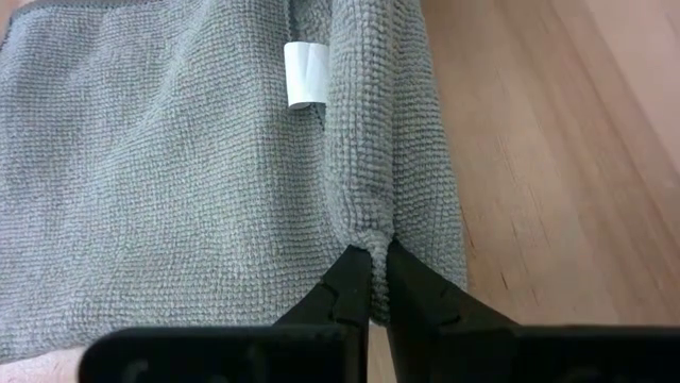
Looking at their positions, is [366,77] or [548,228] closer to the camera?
[366,77]

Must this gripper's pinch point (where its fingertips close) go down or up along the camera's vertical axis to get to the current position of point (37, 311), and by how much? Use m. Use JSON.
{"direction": "down", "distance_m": 0.027}

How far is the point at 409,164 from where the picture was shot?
4.16 inches

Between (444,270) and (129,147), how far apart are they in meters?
0.134

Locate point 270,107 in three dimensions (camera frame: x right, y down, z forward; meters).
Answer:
(-0.027, -0.032, 0.127)

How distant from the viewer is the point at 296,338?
35 mm

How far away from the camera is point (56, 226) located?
147 millimetres

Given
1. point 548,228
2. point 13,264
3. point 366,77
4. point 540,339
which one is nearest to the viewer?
point 540,339

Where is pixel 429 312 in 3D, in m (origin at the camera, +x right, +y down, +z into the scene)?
(0.016, 0.021, 0.062)

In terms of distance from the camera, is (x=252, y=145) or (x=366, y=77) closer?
(x=366, y=77)

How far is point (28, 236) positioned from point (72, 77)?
7.4cm

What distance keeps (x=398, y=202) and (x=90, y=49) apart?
6.41 inches

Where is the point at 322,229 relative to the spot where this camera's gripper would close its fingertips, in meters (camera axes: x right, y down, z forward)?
(-0.017, -0.007, 0.011)

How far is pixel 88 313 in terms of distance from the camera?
126mm

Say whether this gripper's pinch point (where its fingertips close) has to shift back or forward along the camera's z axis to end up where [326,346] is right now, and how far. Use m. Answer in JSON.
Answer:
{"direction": "back", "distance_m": 0.075}

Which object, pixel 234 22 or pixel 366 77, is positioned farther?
pixel 234 22

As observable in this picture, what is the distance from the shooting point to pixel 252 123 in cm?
12.7

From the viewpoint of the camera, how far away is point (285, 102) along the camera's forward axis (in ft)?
0.418

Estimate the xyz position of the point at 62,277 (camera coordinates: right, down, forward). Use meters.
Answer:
(-0.114, 0.034, 0.139)

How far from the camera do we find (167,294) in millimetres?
123

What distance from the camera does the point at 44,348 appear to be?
0.133 metres

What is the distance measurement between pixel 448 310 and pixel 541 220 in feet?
0.253

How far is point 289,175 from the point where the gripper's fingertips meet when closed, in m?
0.041

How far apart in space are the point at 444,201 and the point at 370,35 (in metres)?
0.053

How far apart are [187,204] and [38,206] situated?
7.5cm

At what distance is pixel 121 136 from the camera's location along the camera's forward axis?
0.492ft

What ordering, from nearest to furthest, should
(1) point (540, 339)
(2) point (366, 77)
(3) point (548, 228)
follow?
(1) point (540, 339), (2) point (366, 77), (3) point (548, 228)
